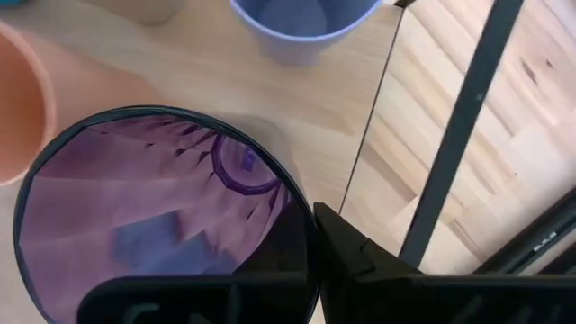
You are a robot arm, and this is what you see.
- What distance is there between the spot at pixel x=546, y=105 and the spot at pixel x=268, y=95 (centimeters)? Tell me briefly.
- Approximately 29.3cm.
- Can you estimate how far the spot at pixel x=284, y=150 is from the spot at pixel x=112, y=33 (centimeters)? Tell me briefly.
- They're about 17.5cm apart.
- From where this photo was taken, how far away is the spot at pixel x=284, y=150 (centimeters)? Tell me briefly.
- 26.3cm from the camera.
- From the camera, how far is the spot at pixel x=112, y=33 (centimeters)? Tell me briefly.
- It's roughly 24.3cm from the lens.
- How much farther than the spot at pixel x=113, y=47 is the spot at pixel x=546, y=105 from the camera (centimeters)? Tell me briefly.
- By about 5.9cm.
